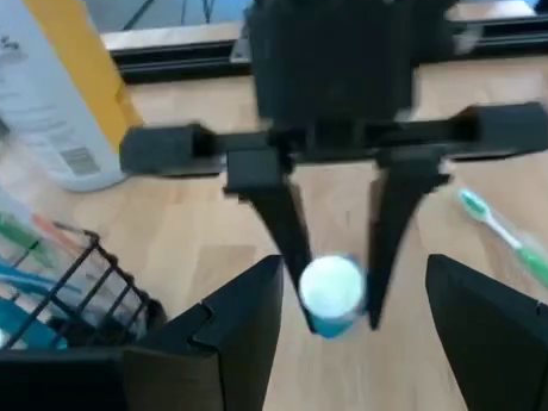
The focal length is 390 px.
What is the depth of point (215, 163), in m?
0.173
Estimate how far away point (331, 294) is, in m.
0.127
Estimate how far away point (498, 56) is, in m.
0.496
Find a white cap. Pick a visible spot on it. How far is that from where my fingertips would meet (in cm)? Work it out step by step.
Where the fingertips would meet: at (353, 268), depth ≈ 11.0 cm
White cap: at (331, 281), depth ≈ 12.7 cm
Forward = object depth - fingertip depth = 12.7 - 11.0 = 1.7 cm
Right of the fingertips ≈ -0.5 cm
Down from the fingertips ≈ 0.8 cm
Distance = √(forward² + right² + down²) = √(1.7² + (-0.5)² + 0.8²) = 1.9 cm
